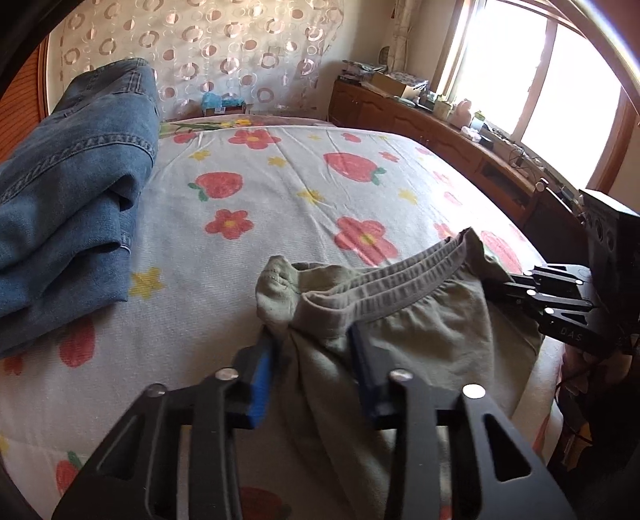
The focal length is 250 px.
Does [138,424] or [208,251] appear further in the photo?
[208,251]

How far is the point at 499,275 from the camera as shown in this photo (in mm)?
146

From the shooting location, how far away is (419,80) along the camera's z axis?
128.0 centimetres

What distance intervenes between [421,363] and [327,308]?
59 millimetres

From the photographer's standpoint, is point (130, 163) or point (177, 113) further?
point (177, 113)

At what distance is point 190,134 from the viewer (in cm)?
25.7

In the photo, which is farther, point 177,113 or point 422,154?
point 177,113

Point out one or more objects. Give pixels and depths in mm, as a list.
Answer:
- grey-green pants [404,320]: 119 mm

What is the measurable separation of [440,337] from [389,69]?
82.77 inches

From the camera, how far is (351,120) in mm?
1614

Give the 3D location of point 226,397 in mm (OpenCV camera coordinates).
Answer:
(-27, 40, 66)

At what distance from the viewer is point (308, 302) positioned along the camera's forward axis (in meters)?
0.102

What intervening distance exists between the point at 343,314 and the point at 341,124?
201.1cm

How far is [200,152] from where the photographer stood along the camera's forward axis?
0.228 metres

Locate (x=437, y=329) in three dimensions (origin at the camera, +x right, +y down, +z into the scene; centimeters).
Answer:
(6.6, 3.2, 11.8)

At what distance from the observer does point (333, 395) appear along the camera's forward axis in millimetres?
92

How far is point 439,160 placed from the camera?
0.383 meters

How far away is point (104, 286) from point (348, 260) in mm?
150
